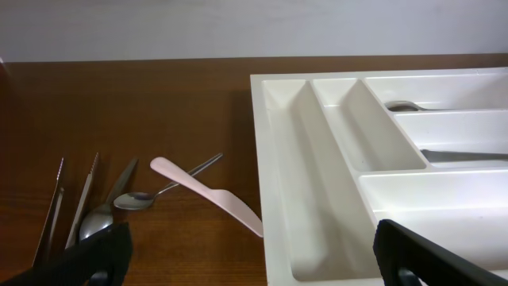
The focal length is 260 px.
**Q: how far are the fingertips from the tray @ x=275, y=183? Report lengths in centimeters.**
15.0 centimeters, roughly.

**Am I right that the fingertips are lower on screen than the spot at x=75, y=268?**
No.

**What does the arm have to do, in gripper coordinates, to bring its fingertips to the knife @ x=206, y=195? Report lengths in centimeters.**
Shift 5.5 centimeters left, 11.1 centimeters down and 16.7 centimeters forward.

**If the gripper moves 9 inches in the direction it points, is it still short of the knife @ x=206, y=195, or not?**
no

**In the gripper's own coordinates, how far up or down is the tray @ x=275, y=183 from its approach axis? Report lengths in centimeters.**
The TCP, moving up or down in gripper coordinates to center on the tray @ x=275, y=183, needs to go 6.9 centimeters down.

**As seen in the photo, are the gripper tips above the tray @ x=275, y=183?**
No.

